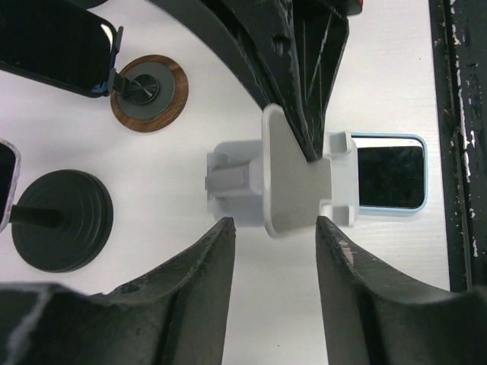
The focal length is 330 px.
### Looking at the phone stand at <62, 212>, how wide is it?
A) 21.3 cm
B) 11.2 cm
B)

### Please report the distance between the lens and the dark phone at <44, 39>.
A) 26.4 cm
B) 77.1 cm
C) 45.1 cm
A)

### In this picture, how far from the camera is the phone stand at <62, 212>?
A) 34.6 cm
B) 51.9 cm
A)

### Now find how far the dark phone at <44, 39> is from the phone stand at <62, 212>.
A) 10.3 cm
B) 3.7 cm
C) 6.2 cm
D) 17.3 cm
D)

